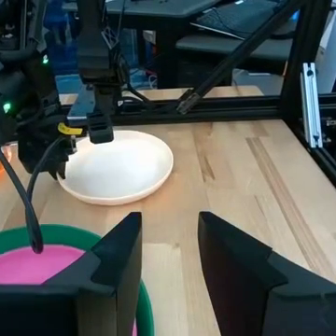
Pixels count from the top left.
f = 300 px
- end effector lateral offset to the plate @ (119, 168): Left: 4.8 centimetres
